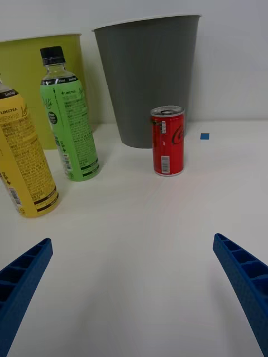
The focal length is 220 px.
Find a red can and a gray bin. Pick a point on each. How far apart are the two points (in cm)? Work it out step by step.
Red can: at (168, 142), depth ~ 33.2 cm
Gray bin: at (148, 78), depth ~ 38.8 cm
Offset in the image plane ~ 12.6 cm
Depth offset = 38.8 - 33.2 = 5.6 cm
Straight-line distance = sqrt(offset in the image plane**2 + depth offset**2) = sqrt(12.6**2 + 5.6**2) = 13.8 cm
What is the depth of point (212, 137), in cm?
48.4
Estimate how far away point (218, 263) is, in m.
0.22
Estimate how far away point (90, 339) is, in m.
0.18
